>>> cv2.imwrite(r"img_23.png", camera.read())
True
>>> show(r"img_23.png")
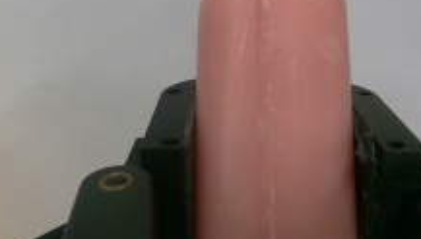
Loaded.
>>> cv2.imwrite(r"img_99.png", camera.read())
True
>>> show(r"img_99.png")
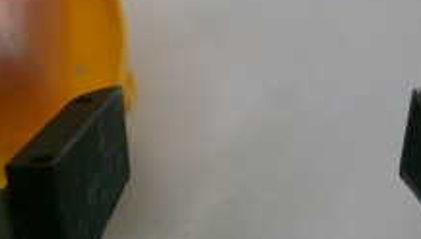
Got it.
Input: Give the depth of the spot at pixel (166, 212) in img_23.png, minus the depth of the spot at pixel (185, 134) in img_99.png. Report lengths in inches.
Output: -3.7 inches
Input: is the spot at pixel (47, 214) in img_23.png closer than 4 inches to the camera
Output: nope
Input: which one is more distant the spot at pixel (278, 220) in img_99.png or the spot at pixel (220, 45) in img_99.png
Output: the spot at pixel (220, 45) in img_99.png
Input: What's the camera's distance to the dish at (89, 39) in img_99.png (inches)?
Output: approximately 6.2 inches
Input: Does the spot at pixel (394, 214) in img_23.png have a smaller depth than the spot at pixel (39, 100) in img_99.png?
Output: yep
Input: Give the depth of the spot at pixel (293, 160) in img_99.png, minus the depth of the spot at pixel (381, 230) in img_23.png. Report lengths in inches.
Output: 3.8 inches
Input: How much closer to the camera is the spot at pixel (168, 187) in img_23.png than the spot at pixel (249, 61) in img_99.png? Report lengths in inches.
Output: 4.6 inches
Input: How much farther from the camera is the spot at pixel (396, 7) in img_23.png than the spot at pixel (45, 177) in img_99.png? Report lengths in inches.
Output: 4.5 inches
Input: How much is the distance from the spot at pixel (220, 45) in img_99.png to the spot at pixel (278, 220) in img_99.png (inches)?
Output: approximately 3.4 inches
